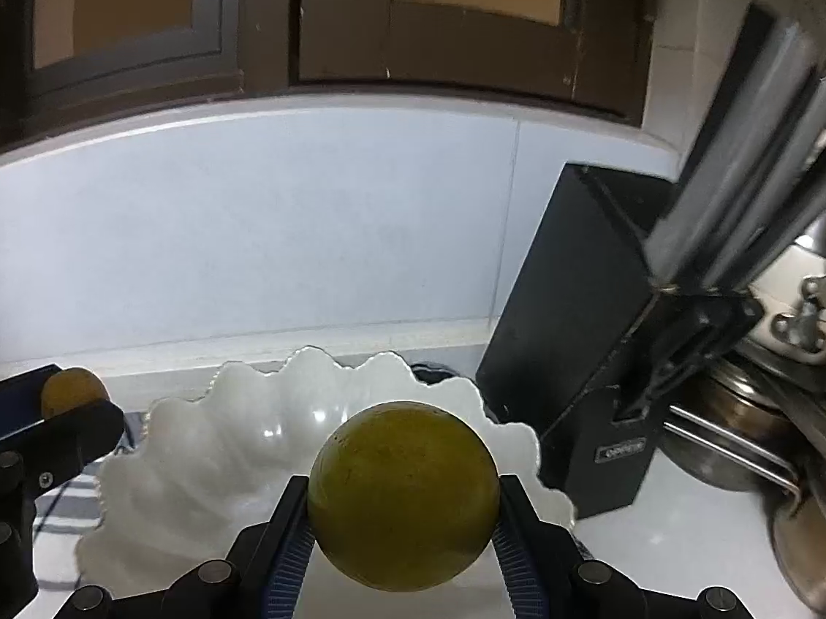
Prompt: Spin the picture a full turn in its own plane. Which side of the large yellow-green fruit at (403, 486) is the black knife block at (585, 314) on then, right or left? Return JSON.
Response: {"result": "right"}

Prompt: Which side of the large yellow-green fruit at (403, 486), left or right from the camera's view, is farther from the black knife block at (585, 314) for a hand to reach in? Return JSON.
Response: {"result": "left"}

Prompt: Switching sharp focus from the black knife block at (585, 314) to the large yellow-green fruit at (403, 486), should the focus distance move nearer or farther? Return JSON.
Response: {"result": "nearer"}

